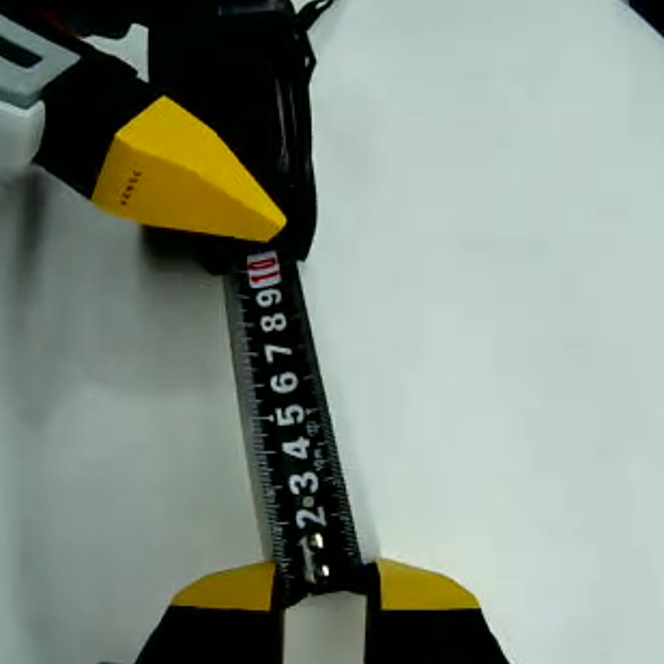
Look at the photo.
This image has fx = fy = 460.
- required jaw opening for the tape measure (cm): 2.3
